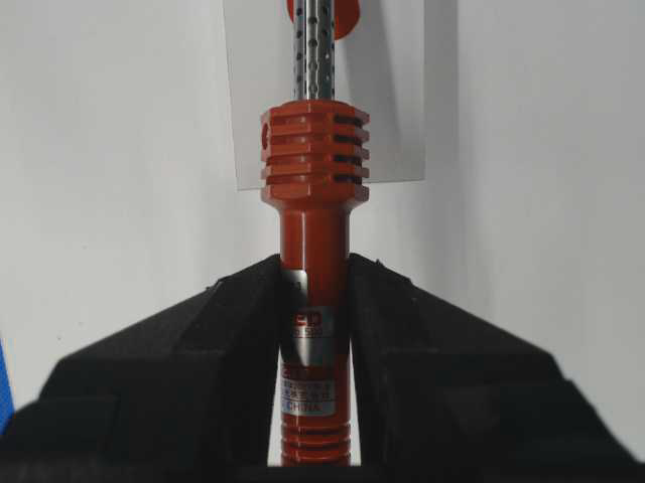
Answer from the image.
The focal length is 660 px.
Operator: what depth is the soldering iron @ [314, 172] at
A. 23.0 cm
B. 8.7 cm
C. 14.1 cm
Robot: C
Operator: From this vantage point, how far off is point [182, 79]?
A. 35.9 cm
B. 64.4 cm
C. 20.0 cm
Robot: C
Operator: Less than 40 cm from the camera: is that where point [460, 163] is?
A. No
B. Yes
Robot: B
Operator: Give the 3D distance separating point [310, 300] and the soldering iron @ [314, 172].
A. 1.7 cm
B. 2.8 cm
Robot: B
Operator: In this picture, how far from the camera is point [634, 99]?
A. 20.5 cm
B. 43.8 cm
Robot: A
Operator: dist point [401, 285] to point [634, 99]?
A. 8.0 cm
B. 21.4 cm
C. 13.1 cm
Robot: C
